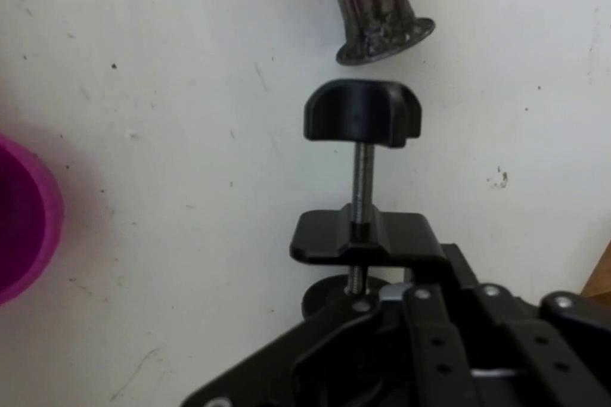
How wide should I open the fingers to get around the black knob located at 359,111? Approximately 1.8 centimeters
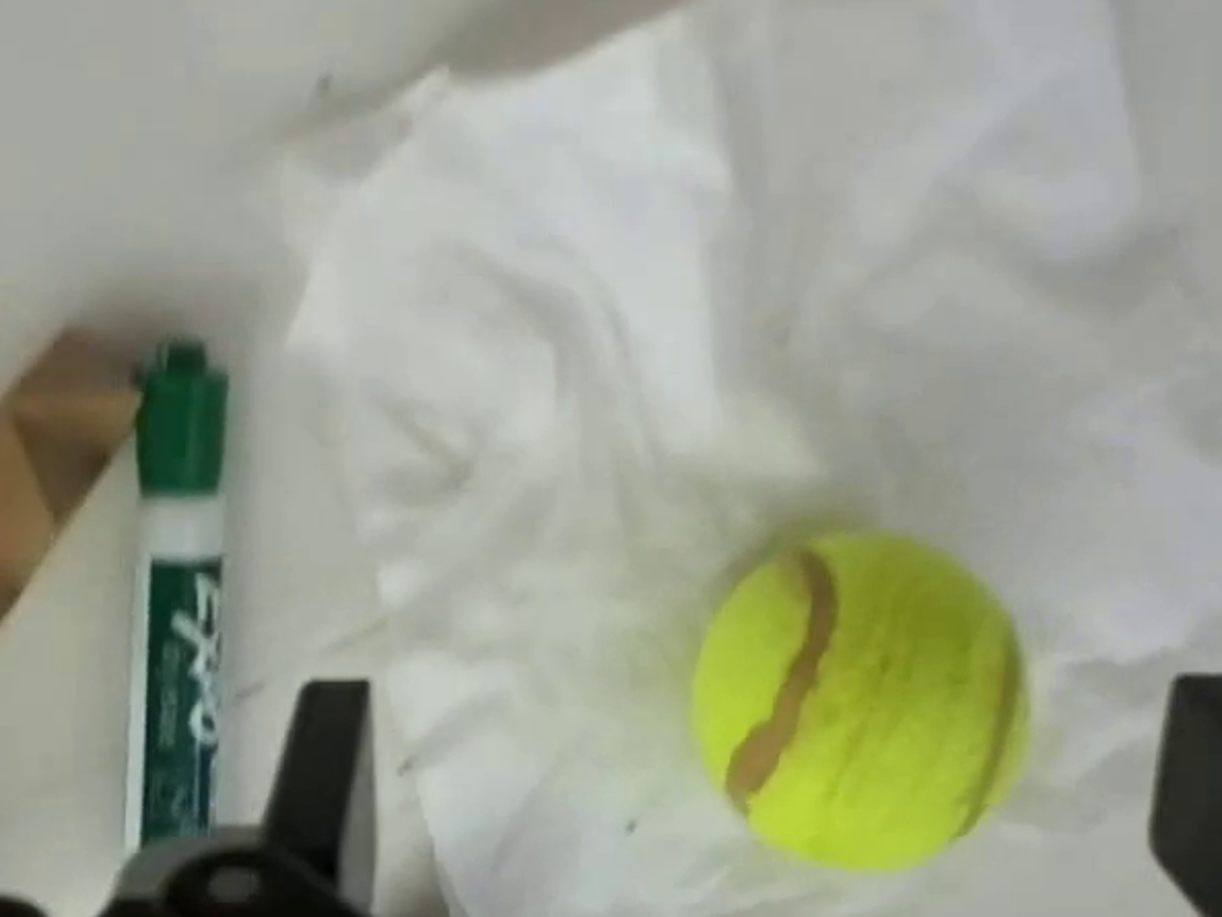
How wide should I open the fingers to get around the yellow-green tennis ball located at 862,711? Approximately 5.9 centimeters
